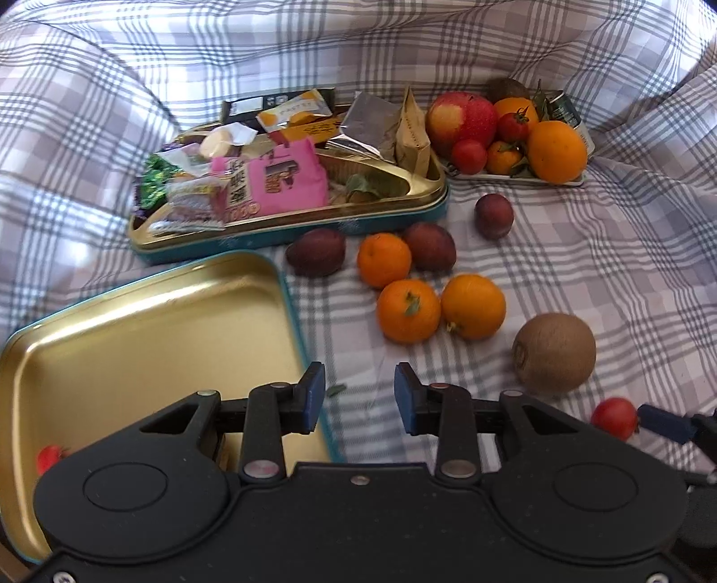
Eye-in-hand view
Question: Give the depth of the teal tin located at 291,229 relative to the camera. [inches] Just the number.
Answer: 9.9

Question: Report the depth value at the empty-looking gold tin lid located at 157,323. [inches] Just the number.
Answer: 8.9

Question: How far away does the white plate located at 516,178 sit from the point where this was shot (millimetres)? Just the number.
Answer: 302

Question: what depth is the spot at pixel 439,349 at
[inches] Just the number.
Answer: 8.4

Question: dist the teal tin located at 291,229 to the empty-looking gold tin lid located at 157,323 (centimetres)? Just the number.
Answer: 13.1

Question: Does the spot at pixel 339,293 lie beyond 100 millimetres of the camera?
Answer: yes

